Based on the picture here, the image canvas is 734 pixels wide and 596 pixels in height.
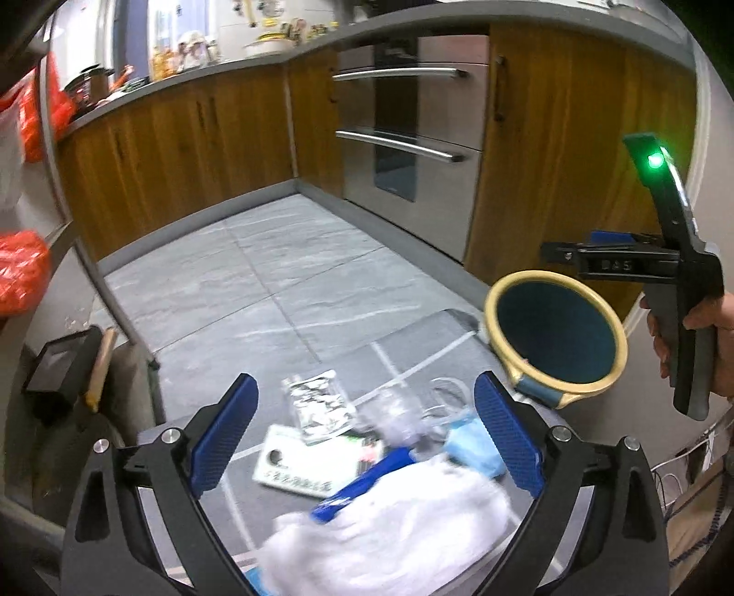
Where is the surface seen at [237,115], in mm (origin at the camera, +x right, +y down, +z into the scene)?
(-587, -869, 1015)

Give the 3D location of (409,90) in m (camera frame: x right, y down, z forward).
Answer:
(0.122, -0.556, 0.585)

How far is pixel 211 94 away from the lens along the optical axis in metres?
0.872

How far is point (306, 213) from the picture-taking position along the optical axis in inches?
50.25

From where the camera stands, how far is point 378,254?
3.252 feet

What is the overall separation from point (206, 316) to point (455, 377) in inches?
29.19

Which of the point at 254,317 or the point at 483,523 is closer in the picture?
the point at 483,523

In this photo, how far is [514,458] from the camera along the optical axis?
0.073 m

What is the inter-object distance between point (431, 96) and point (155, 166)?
1167mm

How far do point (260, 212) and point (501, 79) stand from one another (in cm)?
123.6

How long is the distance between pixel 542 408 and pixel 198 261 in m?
1.205

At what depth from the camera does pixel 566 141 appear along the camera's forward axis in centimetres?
35.5

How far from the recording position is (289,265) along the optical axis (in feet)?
3.137

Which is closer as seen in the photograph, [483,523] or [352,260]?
[483,523]

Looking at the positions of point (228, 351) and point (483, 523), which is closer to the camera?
point (483, 523)

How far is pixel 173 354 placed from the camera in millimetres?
662

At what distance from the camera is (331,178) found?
1.121m

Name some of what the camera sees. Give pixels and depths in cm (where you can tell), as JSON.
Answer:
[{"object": "steel oven", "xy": [403, 136], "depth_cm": 69.5}, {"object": "dark box", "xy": [59, 361]}, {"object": "white box", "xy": [313, 464], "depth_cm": 25.2}, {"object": "blue face mask", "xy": [468, 446], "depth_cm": 24.0}, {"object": "tiled floor", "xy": [275, 276], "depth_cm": 91.3}, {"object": "foil packet", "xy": [319, 406], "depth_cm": 30.2}]
